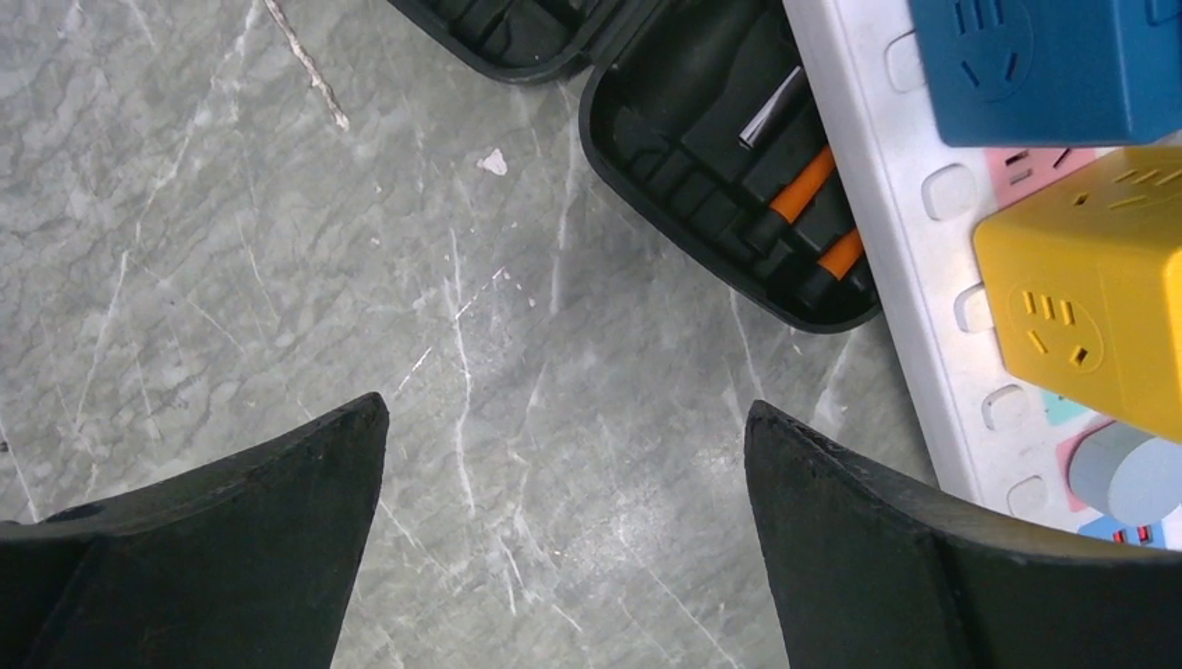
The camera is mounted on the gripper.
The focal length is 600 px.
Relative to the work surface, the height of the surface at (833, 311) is 3 cm.
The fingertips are 12 cm off the work surface.
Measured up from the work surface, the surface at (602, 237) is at 0 cm.
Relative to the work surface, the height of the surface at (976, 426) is 6 cm.
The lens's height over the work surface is 27 cm.
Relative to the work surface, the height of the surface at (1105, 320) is 11 cm.
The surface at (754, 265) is 2 cm above the work surface.
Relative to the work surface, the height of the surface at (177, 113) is 0 cm.
